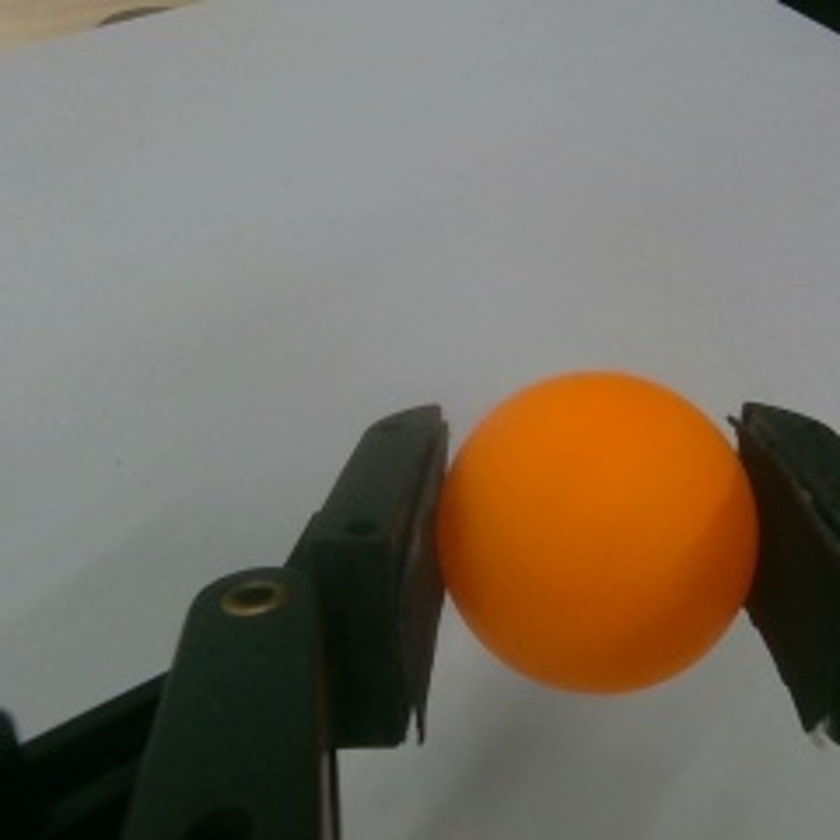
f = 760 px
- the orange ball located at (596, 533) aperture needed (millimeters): 36
